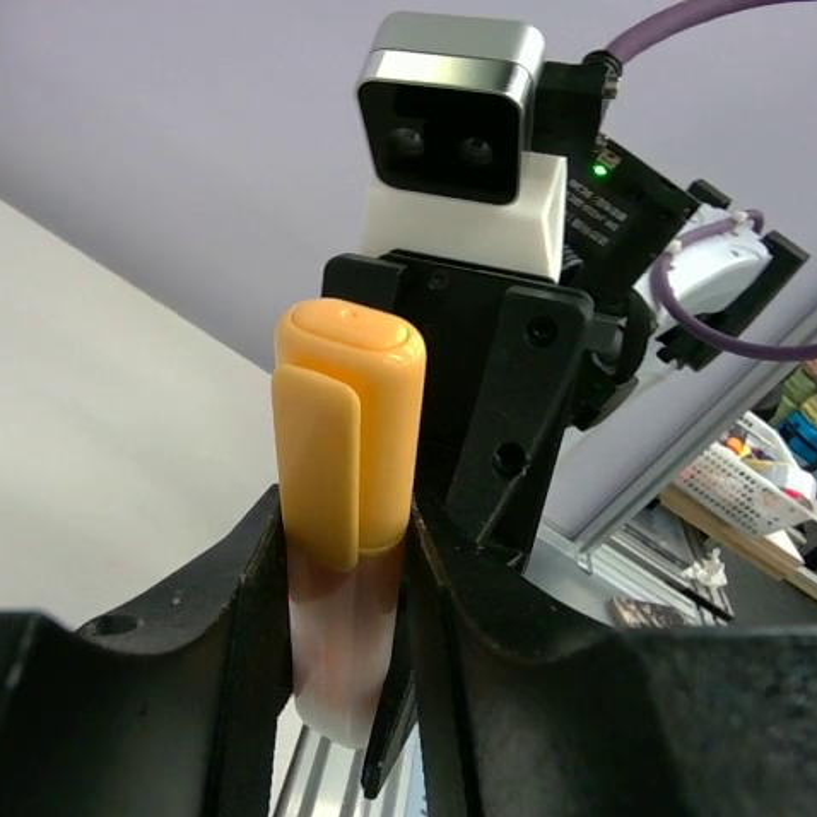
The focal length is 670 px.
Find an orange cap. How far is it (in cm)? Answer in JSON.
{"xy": [346, 411], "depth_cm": 10.0}
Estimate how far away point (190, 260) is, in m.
0.886
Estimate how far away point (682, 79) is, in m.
0.678
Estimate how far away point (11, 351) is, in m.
0.642
